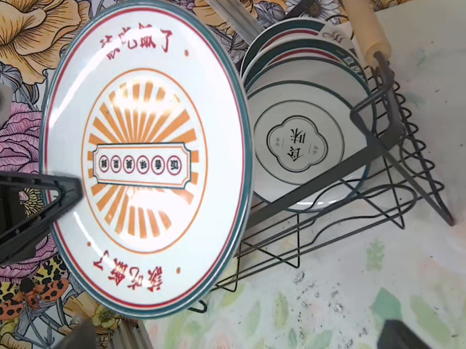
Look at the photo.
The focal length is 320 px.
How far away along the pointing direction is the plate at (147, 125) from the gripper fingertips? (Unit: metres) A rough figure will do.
approximately 0.12 metres
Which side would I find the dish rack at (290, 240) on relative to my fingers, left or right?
right
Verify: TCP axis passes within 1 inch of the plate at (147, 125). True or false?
false
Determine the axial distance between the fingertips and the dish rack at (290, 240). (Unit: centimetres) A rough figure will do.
approximately 30 centimetres
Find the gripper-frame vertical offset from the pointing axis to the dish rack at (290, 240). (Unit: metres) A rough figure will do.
down by 0.22 metres
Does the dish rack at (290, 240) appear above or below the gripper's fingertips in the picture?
above
